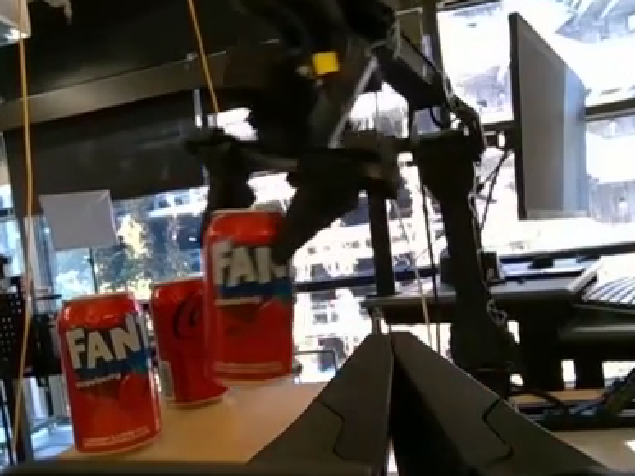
The red can at (112,388) has a depth from the camera of 395 millimetres.
Seen from the wrist camera, the red can at (112,388) is offset from the fingertips by 168 millimetres left.
